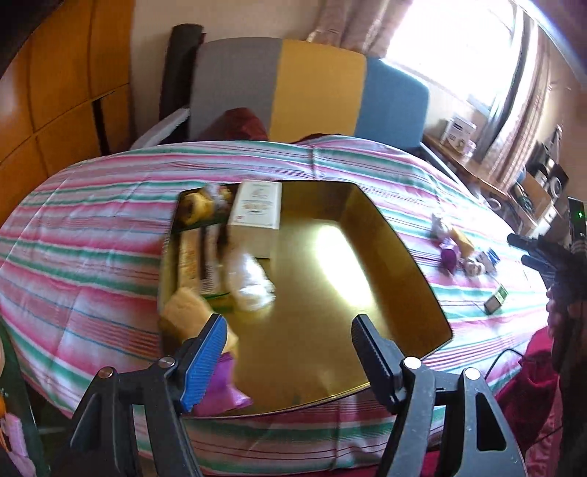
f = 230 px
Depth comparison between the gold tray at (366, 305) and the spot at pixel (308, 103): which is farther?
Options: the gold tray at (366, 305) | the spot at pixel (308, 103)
the spot at pixel (308, 103)
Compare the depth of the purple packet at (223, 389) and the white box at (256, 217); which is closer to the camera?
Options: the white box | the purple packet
the purple packet
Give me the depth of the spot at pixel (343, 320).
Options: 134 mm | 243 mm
243 mm
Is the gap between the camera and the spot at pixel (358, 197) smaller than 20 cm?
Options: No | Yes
No
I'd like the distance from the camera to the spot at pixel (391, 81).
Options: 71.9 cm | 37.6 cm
71.9 cm
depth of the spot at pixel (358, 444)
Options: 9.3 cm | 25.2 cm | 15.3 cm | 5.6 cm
15.3 cm
